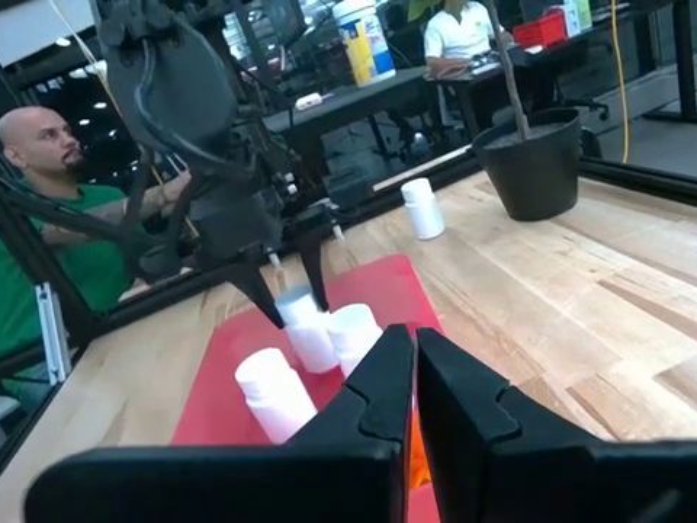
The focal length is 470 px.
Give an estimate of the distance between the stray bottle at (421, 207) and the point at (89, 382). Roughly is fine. Approx. 494 mm.
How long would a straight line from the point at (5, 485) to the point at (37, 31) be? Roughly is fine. Approx. 4233 mm.
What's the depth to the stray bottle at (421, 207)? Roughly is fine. Approx. 606 mm.
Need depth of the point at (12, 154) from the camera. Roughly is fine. Approx. 1536 mm.
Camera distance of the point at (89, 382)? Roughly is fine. Approx. 634 mm.
